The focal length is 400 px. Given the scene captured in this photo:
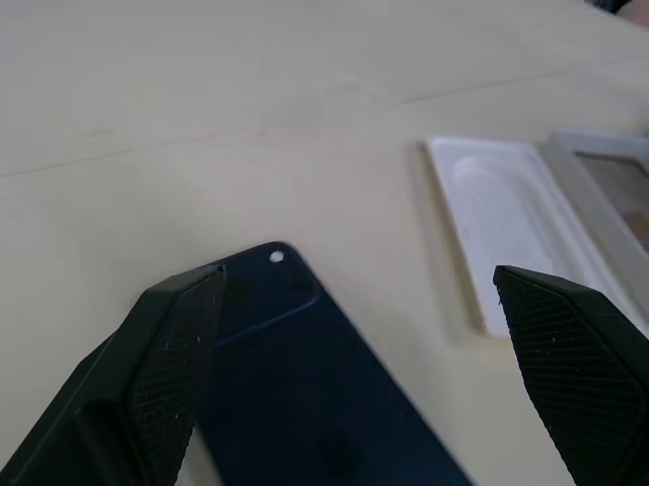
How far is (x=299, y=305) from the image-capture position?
17.7cm

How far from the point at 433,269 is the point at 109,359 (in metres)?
0.17

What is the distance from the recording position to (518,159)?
0.957ft

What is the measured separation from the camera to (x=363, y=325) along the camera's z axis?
7.20 inches

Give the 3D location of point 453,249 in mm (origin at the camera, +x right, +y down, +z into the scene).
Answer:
(71, 3, 222)

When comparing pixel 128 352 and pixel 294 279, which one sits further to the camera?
pixel 294 279

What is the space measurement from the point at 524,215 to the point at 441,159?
6.6 centimetres

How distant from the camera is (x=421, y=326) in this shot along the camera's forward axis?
7.29 inches

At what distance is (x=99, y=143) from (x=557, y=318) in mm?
257

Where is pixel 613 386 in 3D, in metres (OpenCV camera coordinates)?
(0.045, 0.022, 0.062)

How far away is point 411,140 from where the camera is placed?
0.943ft

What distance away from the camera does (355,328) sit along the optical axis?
174mm

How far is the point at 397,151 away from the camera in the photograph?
0.28 metres

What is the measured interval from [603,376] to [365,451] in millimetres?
100

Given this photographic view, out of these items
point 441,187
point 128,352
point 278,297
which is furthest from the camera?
point 441,187

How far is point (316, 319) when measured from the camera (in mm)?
174

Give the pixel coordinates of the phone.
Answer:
[315, 385]

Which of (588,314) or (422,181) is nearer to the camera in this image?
(588,314)
